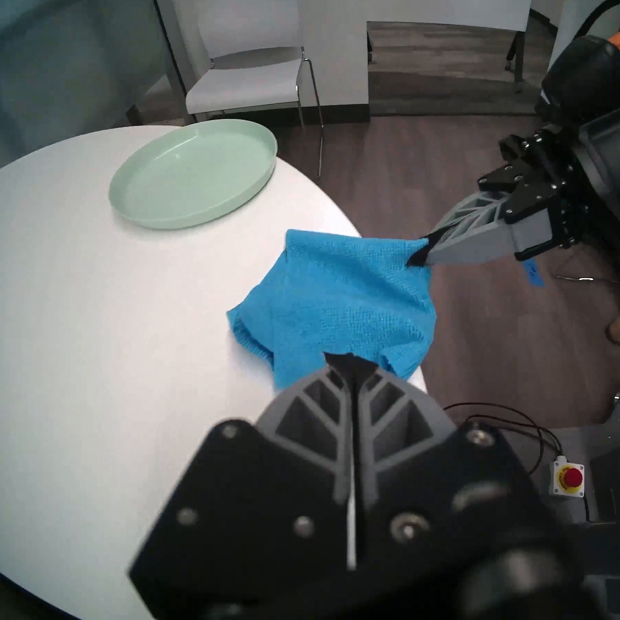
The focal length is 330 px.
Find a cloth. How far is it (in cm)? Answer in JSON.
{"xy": [337, 293], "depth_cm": 23.1}
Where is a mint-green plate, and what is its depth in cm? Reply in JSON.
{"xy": [203, 169], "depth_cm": 36.8}
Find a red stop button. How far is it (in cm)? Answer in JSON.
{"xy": [573, 476], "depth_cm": 62.9}
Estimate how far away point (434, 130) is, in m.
1.857
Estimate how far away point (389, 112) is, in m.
1.991
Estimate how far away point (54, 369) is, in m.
0.220
